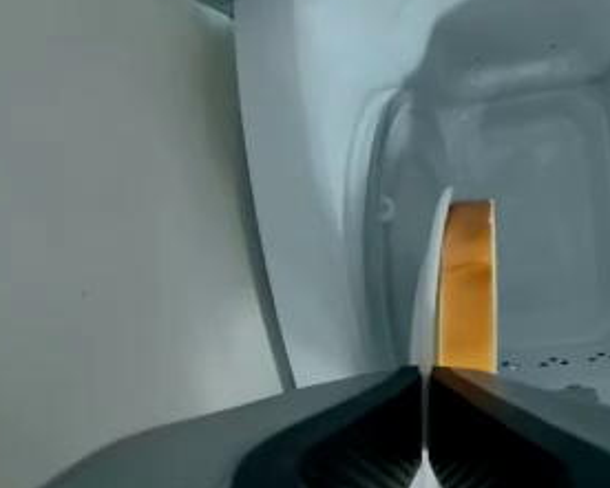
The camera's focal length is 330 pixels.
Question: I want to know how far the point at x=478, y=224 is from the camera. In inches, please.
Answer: about 4.7 in

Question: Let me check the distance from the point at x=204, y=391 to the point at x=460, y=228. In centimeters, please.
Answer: about 11.9 cm

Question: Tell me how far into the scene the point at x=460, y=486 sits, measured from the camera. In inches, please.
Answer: about 3.5 in

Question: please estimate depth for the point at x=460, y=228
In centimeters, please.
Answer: about 12.2 cm

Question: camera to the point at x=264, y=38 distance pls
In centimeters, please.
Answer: about 11.5 cm

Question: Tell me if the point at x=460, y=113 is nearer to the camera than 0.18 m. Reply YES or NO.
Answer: NO

